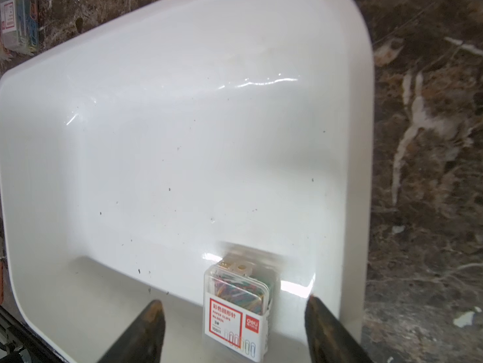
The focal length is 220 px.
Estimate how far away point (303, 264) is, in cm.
16.1
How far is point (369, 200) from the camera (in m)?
0.140
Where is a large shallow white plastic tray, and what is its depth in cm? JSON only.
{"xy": [185, 129], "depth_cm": 19.5}
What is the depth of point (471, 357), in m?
0.124
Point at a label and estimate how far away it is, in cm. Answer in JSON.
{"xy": [236, 327], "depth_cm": 16.1}
